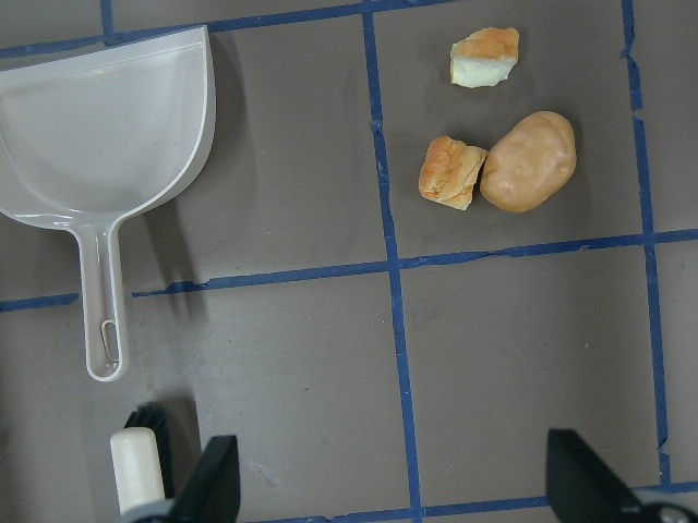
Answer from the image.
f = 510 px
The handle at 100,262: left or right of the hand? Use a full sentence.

The lateral correction needed for the handle at 100,262 is to the left.

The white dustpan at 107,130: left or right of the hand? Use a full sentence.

The lateral correction needed for the white dustpan at 107,130 is to the left.

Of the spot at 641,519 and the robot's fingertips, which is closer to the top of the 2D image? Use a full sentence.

The robot's fingertips are closer to the top edge than the spot at 641,519.

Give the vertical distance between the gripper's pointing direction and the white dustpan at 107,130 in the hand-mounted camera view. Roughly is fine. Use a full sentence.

Relative to where the jaws point in the wrist view, the white dustpan at 107,130 is 145 millimetres up.

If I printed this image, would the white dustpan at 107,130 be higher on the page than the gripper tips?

Yes.

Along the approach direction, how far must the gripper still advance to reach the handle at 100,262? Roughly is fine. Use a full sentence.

Projected onto the approach axis, the distance from the fingertips to the handle at 100,262 comes to 256 millimetres.

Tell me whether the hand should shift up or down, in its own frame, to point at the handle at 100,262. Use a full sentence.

In the gripper frame, pointing straight at the handle at 100,262 requires the gripper to move up.

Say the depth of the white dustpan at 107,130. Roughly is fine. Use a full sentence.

Looking through the camera, the white dustpan at 107,130 is about 473 millimetres away.

